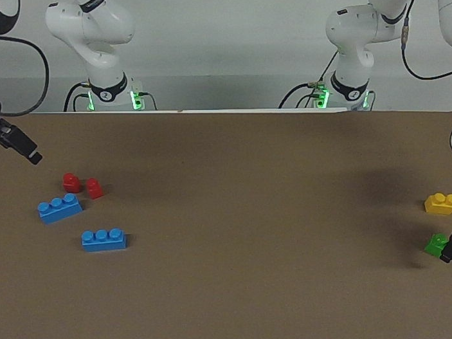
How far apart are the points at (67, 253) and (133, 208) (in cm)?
19.0
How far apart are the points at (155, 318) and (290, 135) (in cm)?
65.2
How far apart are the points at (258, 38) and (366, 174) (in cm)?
93.8
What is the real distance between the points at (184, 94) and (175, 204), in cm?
108.2
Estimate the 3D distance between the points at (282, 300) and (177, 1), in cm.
127.7
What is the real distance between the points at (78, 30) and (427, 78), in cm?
167.1
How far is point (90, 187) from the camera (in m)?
1.027
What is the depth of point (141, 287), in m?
0.907
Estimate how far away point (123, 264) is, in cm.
94.2
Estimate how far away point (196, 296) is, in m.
0.899
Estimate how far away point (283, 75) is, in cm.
192.9
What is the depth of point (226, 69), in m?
1.879
